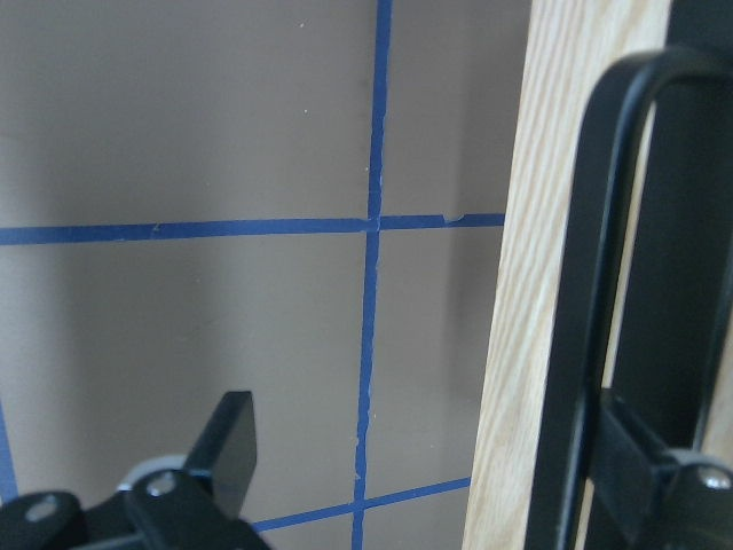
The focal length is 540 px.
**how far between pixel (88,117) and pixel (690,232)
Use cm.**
29.3

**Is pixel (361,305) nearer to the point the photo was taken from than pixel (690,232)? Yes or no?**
No.

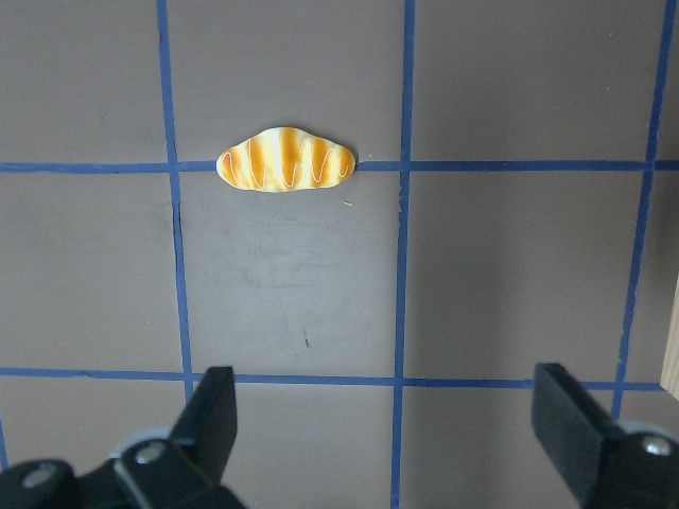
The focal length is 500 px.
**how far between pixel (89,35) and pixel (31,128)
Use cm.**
11.5

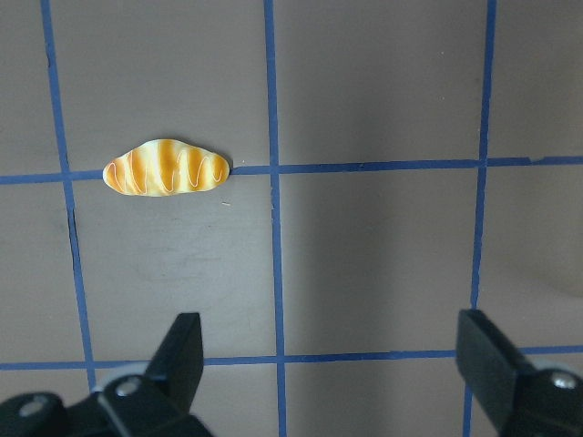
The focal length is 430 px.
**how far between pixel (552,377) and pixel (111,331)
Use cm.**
52.0

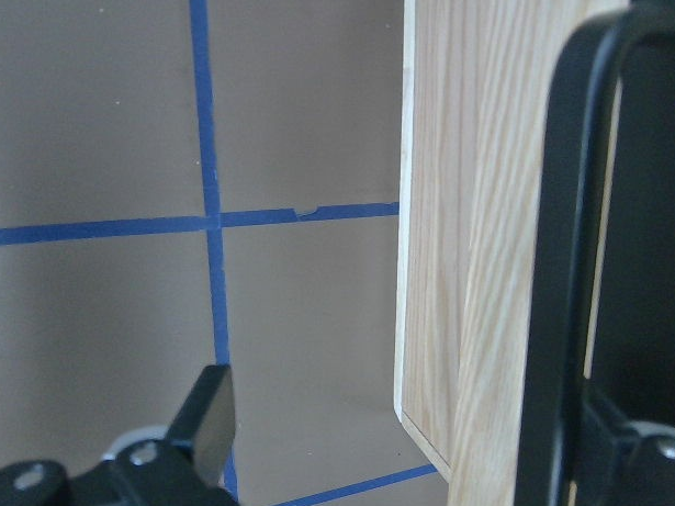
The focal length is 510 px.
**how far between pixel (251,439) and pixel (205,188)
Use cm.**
18.9

